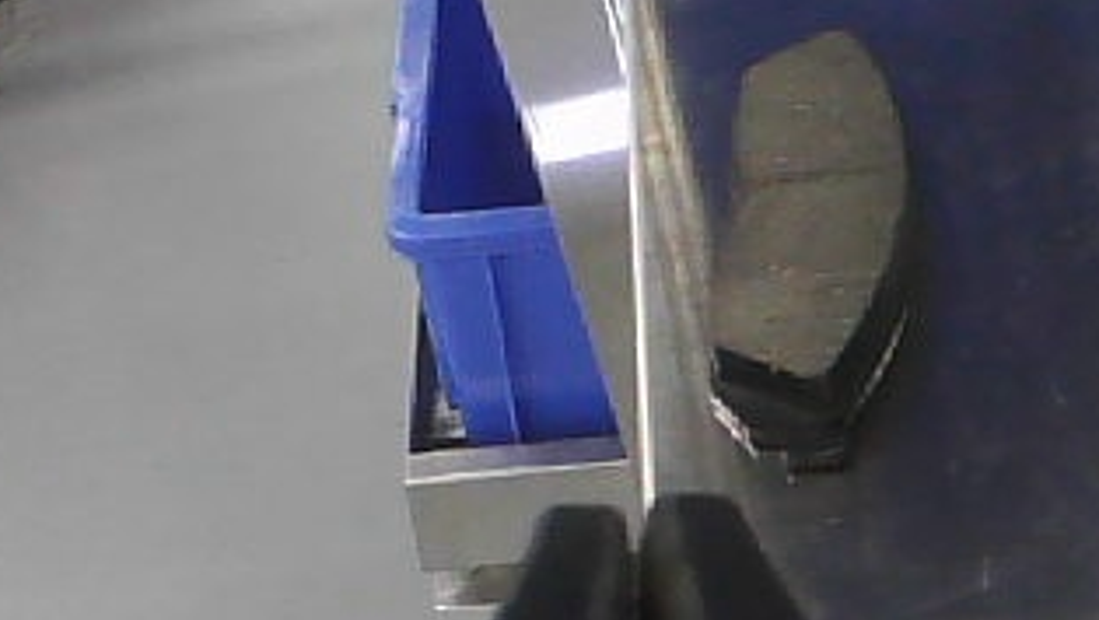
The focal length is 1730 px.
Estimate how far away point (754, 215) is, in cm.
32.3
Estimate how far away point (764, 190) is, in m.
0.33
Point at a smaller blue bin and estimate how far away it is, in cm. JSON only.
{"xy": [470, 218], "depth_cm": 83.0}
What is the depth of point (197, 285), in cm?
170.4
